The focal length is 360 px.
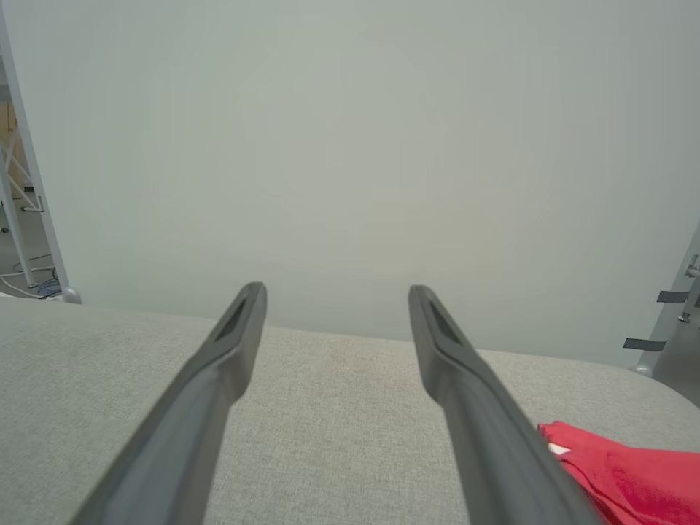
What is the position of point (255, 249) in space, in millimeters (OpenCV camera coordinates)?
(-183, -26, 679)

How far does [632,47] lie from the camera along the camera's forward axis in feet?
1.595

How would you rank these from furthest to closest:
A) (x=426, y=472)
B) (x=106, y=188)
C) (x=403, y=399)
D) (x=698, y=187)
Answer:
(x=106, y=188), (x=698, y=187), (x=403, y=399), (x=426, y=472)

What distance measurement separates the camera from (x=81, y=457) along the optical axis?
0.858 ft

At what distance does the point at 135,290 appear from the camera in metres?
0.766

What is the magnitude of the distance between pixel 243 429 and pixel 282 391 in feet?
0.189

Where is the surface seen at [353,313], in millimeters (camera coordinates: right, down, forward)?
(5, 99, 699)

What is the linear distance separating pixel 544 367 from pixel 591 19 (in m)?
0.462

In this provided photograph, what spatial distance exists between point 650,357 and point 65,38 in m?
1.193

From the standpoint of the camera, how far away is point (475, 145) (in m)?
0.559

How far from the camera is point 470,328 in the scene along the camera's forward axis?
26.52 inches

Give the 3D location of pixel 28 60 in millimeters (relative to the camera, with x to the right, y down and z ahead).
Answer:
(-606, -384, 606)

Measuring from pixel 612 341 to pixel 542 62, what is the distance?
19.08 inches

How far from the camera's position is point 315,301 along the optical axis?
70.2 cm

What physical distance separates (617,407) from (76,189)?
3.112ft

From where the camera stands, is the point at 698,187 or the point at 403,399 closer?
the point at 403,399

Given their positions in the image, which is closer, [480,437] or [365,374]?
[480,437]

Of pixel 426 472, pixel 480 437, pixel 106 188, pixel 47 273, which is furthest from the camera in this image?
pixel 47 273

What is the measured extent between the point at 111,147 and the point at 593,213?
0.848 m

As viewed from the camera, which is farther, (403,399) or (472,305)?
(472,305)

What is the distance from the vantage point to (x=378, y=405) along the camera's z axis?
348mm

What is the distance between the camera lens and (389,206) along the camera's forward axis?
61.3cm

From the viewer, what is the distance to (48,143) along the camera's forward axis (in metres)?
0.664
